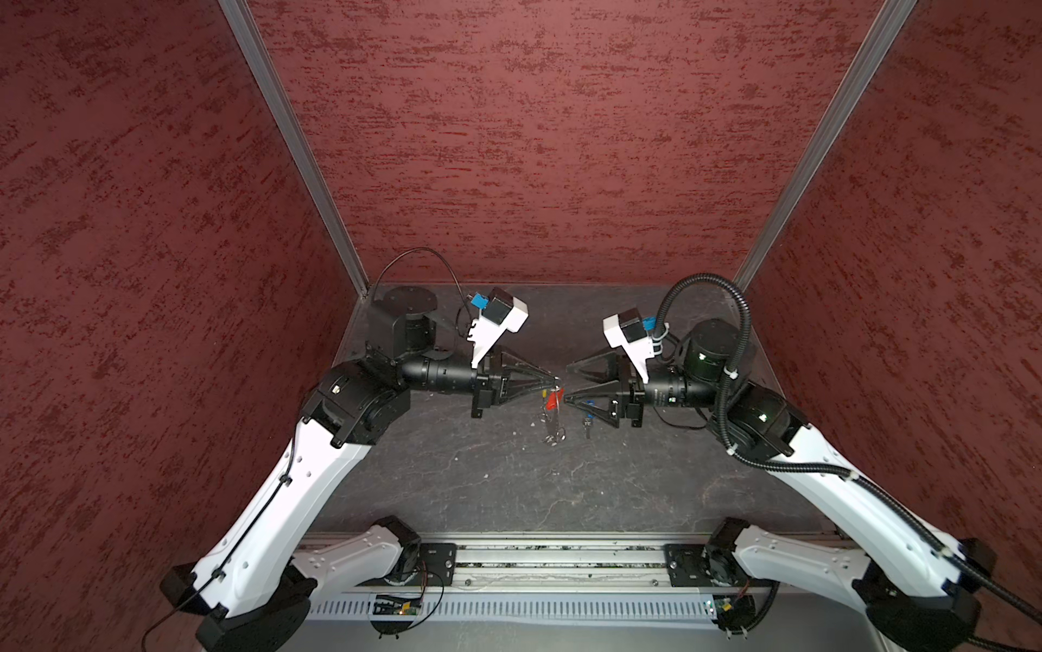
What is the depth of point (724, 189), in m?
1.016
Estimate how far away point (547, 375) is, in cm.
50.4
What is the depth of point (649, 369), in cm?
52.1
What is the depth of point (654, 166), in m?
0.958
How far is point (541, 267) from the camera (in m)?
1.221
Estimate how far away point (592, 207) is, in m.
1.047
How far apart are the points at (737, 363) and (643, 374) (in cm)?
10.8
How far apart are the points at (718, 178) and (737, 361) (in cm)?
73.0
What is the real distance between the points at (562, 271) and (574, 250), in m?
0.094
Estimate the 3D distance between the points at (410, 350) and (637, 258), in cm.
90.3
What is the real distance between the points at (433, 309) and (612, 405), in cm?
25.7
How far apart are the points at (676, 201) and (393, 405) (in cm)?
90.5
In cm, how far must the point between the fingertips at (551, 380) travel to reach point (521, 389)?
4.0
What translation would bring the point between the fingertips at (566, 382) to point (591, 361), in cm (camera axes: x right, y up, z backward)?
3.8, 2.9, -1.2
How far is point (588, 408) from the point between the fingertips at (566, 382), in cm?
5.0
